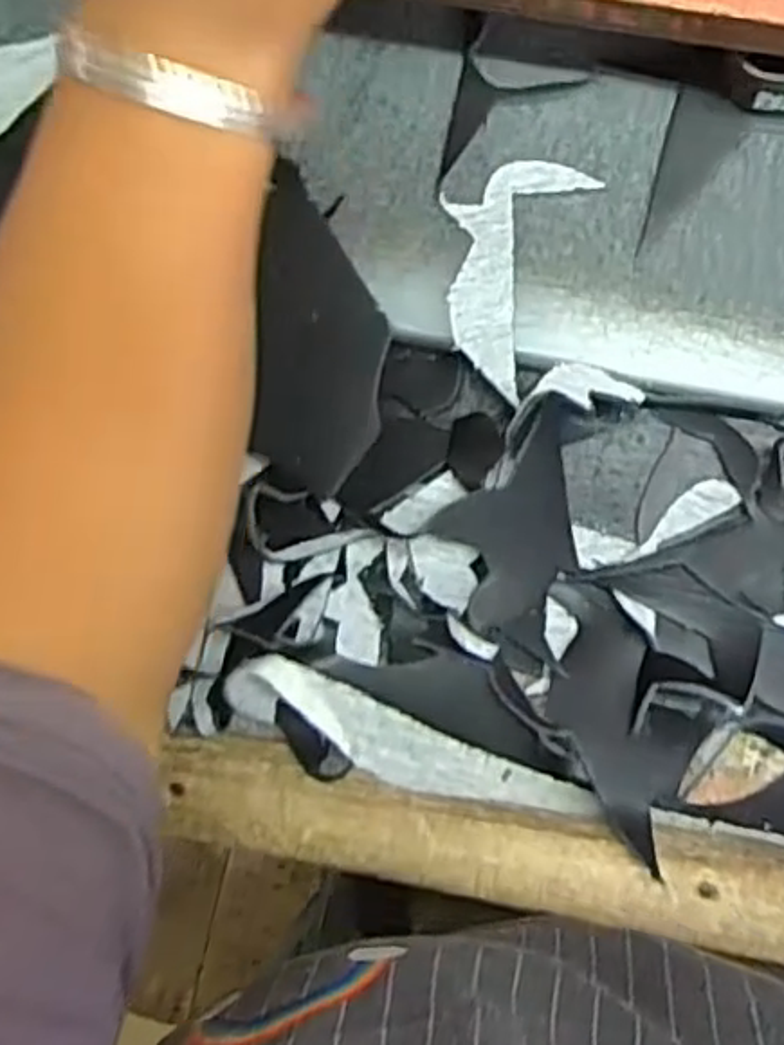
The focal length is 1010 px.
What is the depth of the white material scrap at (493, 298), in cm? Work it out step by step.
Edges: (571, 167), (485, 379)
Real size ≈ 10.3 cm
Size in pixels = √((571 - 485)² + (379 - 167)²) = 229 px
Depth = focal length × real size / size in pixels = 1010 × 10.3 / 229 = 45.4 cm
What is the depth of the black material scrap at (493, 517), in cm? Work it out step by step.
Edges: (557, 394), (483, 633)
Real size ≈ 11.3 cm
Size in pixels = √((557 - 483)² + (633 - 394)²) = 250 px
Depth = focal length × real size / size in pixels = 1010 × 11.3 / 250 = 45.7 cm
